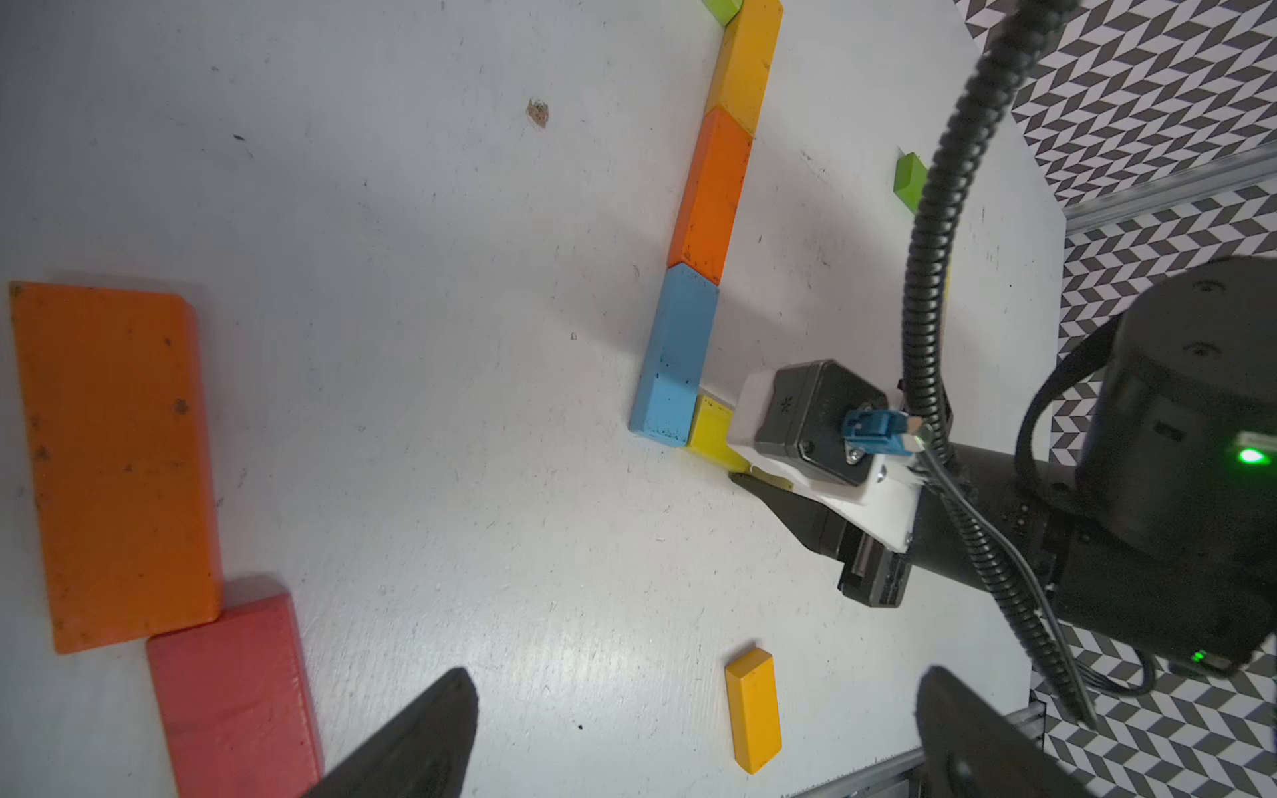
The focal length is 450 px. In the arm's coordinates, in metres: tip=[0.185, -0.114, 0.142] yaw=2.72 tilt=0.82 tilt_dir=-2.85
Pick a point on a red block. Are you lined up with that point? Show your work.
Red block: pixel (228, 671)
Spot straight below the gripper: (490, 556)
Gap right in the picture ≈ -0.080 m
Gap up in the picture ≈ -0.019 m
Picture right, in the arm's axes = (cos(yaw), sin(yaw)) = (cos(2.72), sin(2.72)) = (-0.912, 0.409)
Picture up, in the arm's axes = (-sin(yaw), cos(yaw)) = (-0.409, -0.912)
Move = gap right × picture right + gap up × picture up = -0.080 × (-0.912, 0.409) + (-0.019) × (-0.409, -0.912) = (0.081, -0.015) m
New position = tip + move = (0.185, -0.114) + (0.081, -0.015) = (0.266, -0.129) m
Length of the move = √(0.081² + (-0.015)²) = 0.082 m
Lined up (within 0.02 m)? 0.082 ≥ 0.02, so no
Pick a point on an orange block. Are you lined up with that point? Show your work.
Orange block: pixel (715, 178)
Spot straight below the gripper: (490, 556)
Gap right in the picture ≈ 0.115 m
Gap up in the picture ≈ 0.184 m
Picture right, in the arm's axes = (cos(yaw), sin(yaw)) = (cos(2.72), sin(2.72)) = (-0.912, 0.409)
Picture up, in the arm's axes = (-sin(yaw), cos(yaw)) = (-0.409, -0.912)
Move = gap right × picture right + gap up × picture up = 0.115 × (-0.912, 0.409) + 0.184 × (-0.409, -0.912) = (-0.180, -0.121) m
New position = tip + move = (0.185, -0.114) + (-0.180, -0.121) = (0.005, -0.235) m
Length of the move = √((-0.180)² + (-0.121)²) = 0.217 m
Lined up (within 0.02 m)? 0.217 ≥ 0.02, so no
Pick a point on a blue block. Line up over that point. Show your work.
Blue block: pixel (689, 294)
Spot straight below the gripper: (490, 556)
Gap right in the picture ≈ 0.097 m
Gap up in the picture ≈ 0.119 m
Picture right, in the arm's axes = (cos(yaw), sin(yaw)) = (cos(2.72), sin(2.72)) = (-0.912, 0.409)
Picture up, in the arm's axes = (-sin(yaw), cos(yaw)) = (-0.409, -0.912)
Move = gap right × picture right + gap up × picture up = 0.097 × (-0.912, 0.409) + 0.119 × (-0.409, -0.912) = (-0.137, -0.069) m
New position = tip + move = (0.185, -0.114) + (-0.137, -0.069) = (0.048, -0.183) m
Length of the move = √((-0.137)² + (-0.069)²) = 0.153 m
Lined up before the move (within 0.02 m)? 0.153 ≥ 0.02, so no
